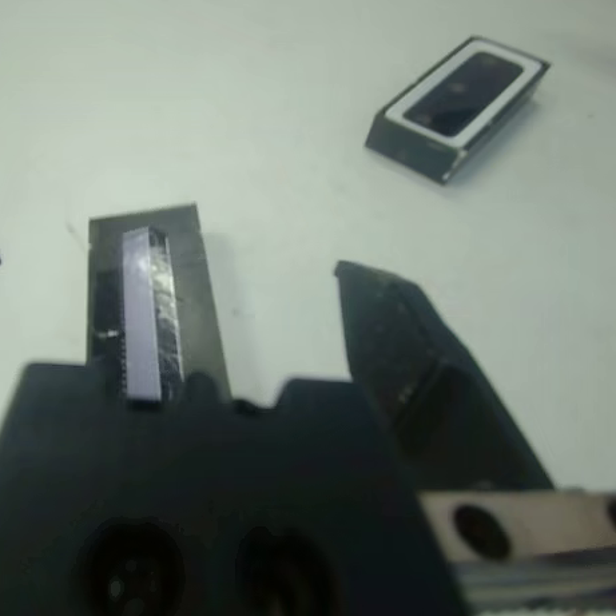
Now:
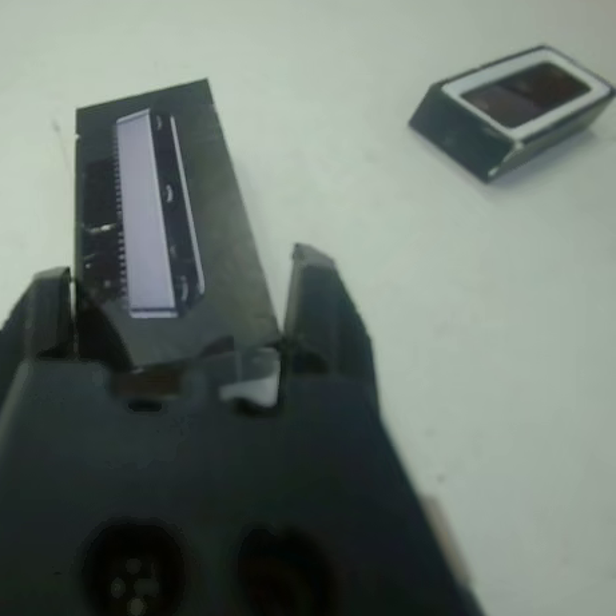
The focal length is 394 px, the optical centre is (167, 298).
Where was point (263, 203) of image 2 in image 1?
[257, 253]
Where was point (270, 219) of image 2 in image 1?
[266, 267]
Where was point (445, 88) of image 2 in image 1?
[388, 114]
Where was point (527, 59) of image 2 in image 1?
[459, 57]
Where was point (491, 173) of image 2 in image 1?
[444, 177]
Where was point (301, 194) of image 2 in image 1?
[286, 237]
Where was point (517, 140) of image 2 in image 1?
[460, 148]
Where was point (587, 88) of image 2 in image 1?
[520, 69]
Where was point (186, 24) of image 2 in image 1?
[153, 99]
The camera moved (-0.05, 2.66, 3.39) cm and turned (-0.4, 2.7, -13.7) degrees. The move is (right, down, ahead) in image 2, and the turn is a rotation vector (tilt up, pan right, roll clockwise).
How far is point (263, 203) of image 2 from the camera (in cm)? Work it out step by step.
Same point in image 1: (257, 253)
Lens distortion: small
With the camera's turn undone = (257, 253) rotated by (0.4, -2.7, 13.7) degrees = (246, 271)
Disparity in y = 271 - 203 = 68 px
Pixels from centre = 271 - 298 = -27 px
Depth = (focal length * move down - pixels from centre * move ahead) / disparity = (394 * 2.66 - (-27) * 3.39) / 68 = (1048.04 - (-91.53)) / 68 = 1139.57 / 68 = 16.8 cm
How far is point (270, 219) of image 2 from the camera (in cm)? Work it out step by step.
Same point in image 1: (266, 267)
Lens distortion: small
With the camera's turn undone = (266, 267) rotated by (0.4, -2.7, 13.7) degrees = (251, 286)
Disparity in y = 286 - 219 = 67 px
Pixels from centre = 286 - 298 = -12 px
Depth = (focal length * move down - pixels from centre * move ahead) / disparity = (394 * 2.66 - (-12) * 3.39) / 67 = (1048.04 - (-40.68)) / 67 = 1088.72 / 67 = 16.2 cm
